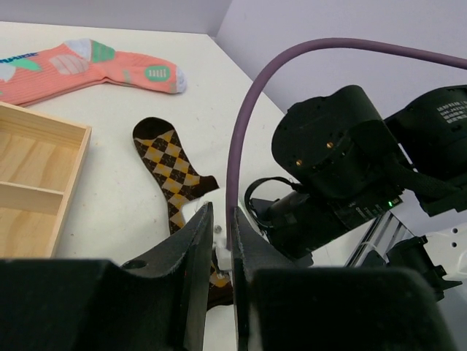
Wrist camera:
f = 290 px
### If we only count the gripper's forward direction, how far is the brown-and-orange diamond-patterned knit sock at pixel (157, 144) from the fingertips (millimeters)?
~258 mm

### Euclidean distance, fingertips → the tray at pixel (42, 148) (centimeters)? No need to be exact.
~34 cm

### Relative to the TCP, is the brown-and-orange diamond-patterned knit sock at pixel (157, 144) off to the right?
no

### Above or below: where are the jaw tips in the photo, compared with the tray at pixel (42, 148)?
below

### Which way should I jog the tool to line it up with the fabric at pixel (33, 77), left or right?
left

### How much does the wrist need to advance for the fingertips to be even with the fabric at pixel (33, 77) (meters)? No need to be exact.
~0.30 m

